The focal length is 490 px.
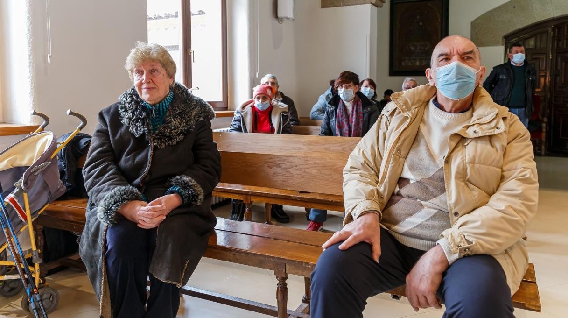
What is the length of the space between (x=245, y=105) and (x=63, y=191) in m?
2.03

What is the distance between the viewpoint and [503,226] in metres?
1.51

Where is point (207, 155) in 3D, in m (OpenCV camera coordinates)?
(-0.34, -0.01, 2.22)

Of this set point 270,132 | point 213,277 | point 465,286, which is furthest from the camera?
point 270,132

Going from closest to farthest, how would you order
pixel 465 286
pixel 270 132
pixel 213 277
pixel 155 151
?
1. pixel 465 286
2. pixel 155 151
3. pixel 213 277
4. pixel 270 132

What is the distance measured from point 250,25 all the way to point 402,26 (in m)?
4.04

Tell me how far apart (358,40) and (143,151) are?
495cm

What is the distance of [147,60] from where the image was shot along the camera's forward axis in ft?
7.15

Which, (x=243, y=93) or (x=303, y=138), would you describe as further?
(x=243, y=93)

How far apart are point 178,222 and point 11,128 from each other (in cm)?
150

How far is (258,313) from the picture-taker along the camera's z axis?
2.50 m

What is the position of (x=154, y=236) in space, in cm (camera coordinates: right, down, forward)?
(-53, 31, 200)

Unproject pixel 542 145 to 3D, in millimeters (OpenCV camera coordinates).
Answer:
(4770, -242, 9102)

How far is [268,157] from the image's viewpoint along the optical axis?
2545 millimetres

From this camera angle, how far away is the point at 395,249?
172 cm

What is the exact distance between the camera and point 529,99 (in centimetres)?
653

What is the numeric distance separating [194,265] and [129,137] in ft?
2.04

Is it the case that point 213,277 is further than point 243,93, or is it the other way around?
point 243,93

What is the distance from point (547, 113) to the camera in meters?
8.95

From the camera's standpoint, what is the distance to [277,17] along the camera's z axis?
5942 millimetres

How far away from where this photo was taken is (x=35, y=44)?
3.02m

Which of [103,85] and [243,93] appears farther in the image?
[243,93]

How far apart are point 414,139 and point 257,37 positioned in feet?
13.3
